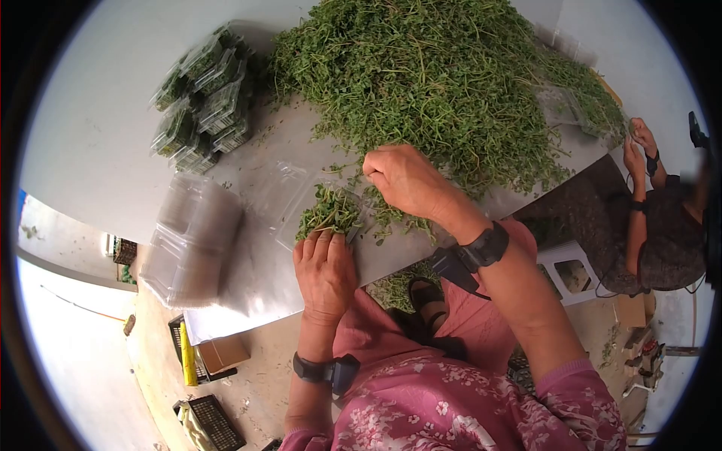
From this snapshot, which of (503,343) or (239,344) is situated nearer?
(503,343)

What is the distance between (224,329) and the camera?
37.0 centimetres

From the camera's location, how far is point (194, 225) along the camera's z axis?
0.29 meters

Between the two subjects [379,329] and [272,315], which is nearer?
[272,315]

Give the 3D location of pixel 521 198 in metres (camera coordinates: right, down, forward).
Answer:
(0.267, -0.060, 0.340)

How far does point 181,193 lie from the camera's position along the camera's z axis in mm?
347

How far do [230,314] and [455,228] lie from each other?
0.42m

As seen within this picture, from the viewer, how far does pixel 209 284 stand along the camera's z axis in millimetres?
351

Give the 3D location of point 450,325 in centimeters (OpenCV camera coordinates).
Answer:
(14.2, 16.4, 36.7)

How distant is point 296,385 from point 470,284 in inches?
11.57

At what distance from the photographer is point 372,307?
0.51 meters

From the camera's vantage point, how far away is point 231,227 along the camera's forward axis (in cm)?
41.4

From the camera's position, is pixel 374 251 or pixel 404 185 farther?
pixel 374 251

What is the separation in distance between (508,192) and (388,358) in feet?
1.22

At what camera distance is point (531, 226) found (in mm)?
1053

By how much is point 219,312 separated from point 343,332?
270mm

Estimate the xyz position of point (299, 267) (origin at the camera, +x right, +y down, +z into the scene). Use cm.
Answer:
(-9.8, 4.9, 31.3)

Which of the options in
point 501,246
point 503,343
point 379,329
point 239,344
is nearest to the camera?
point 501,246

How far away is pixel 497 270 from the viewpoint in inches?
9.43

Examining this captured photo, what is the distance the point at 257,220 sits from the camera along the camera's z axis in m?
0.41

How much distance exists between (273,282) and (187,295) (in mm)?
169

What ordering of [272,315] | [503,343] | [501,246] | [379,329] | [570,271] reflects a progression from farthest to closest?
[570,271] > [379,329] > [272,315] > [503,343] > [501,246]

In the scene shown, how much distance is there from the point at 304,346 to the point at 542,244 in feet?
3.95
